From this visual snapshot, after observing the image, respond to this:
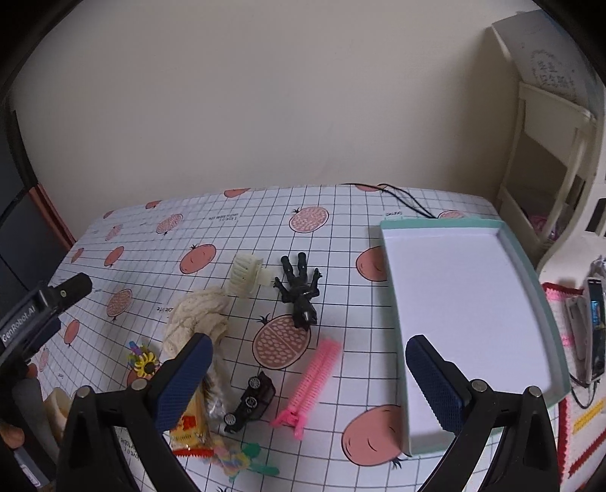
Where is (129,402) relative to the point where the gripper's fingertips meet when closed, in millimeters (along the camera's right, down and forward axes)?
(-58, 7, -80)

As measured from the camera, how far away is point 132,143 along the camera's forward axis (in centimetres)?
48.3

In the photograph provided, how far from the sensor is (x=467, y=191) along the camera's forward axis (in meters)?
0.45

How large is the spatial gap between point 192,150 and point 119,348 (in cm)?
49.4

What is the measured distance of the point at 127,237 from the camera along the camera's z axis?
1.509ft

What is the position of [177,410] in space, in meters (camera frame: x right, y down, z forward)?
(-0.048, 0.053, 0.065)

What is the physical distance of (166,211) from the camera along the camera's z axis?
49.5 centimetres

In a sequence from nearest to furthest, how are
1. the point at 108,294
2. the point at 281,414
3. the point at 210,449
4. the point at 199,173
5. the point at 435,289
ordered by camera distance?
the point at 210,449
the point at 281,414
the point at 435,289
the point at 108,294
the point at 199,173

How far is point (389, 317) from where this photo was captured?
9.95 inches

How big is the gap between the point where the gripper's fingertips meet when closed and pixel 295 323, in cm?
11.7

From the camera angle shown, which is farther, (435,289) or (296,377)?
(435,289)

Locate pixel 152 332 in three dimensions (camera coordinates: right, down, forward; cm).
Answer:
(-22.4, 9.4, 27.5)

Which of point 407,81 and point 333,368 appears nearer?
point 333,368

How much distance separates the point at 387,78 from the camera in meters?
0.32

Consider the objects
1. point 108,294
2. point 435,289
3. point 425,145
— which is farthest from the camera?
point 425,145

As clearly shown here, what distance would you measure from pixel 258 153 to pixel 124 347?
483mm

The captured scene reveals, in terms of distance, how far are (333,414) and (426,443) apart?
0.10m

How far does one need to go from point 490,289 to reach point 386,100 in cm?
38.6

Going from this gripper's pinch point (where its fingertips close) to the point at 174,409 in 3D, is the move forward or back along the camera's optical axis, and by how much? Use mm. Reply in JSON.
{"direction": "back", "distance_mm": 66}

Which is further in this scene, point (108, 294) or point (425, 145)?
point (425, 145)

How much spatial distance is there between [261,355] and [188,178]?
55.8 centimetres

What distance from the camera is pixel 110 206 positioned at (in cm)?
68.8

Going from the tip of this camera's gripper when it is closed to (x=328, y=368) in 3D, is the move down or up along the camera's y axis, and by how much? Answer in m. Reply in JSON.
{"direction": "down", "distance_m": 0.062}

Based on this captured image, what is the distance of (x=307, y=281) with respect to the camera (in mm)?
301

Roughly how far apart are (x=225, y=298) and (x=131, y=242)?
0.38 meters

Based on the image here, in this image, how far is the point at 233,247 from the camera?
36.6 centimetres

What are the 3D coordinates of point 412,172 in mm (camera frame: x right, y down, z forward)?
(239, -214, 460)
